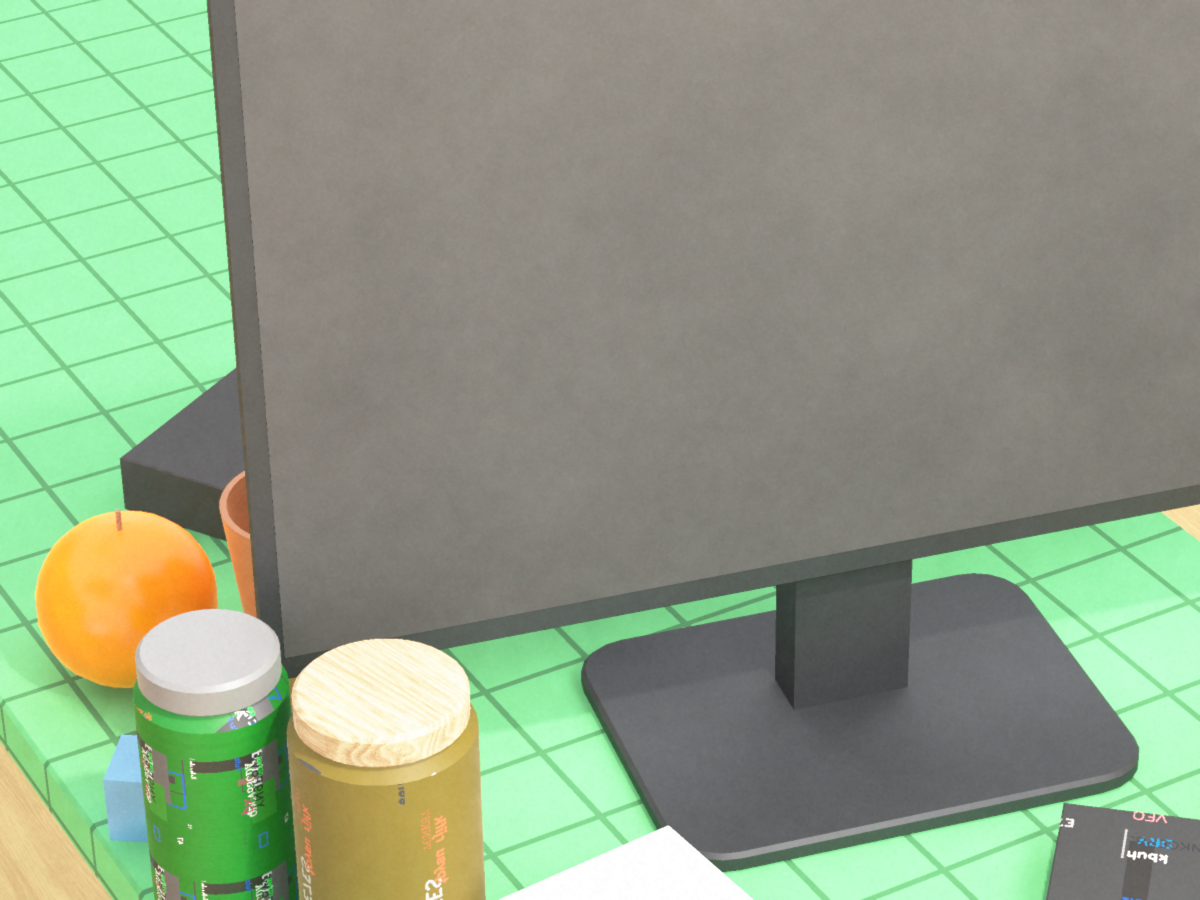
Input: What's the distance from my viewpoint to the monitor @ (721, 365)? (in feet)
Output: 5 ft.
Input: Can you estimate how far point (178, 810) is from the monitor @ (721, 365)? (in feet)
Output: 1 ft.
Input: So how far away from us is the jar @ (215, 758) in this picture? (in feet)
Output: 5 ft.
